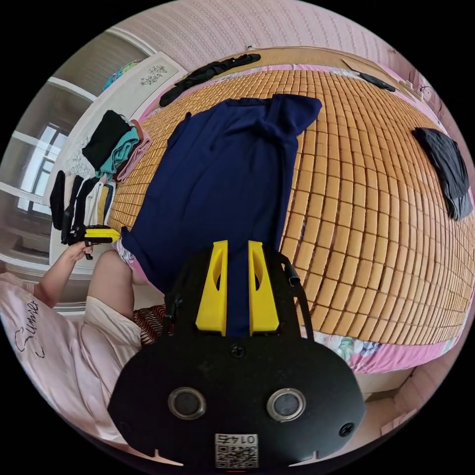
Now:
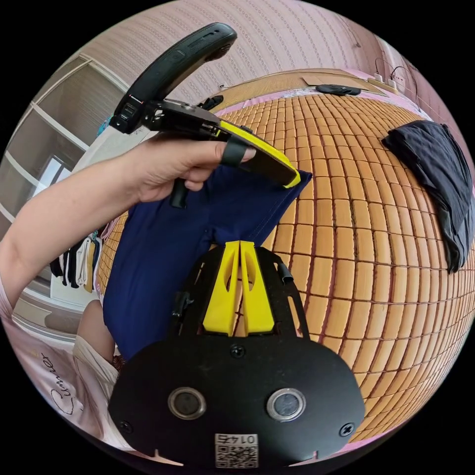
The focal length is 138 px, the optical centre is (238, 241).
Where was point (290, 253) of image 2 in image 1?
[374, 170]
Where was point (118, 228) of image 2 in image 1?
[145, 163]
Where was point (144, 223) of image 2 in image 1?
[204, 144]
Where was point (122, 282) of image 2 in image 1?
[171, 205]
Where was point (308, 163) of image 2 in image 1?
[370, 125]
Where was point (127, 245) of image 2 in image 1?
[174, 168]
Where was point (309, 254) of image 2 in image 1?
[384, 173]
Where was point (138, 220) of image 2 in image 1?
[190, 143]
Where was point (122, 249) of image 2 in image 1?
[164, 175]
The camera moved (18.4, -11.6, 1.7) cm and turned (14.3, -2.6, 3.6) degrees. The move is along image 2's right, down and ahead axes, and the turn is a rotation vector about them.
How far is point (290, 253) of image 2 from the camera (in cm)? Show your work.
Same point in image 1: (374, 170)
Lens distortion: too large to triangulate
Depth by eye ≈ 15.3 cm
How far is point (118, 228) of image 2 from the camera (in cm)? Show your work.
Same point in image 1: (145, 163)
Lens distortion: too large to triangulate
Depth by eye ≈ 49.8 cm
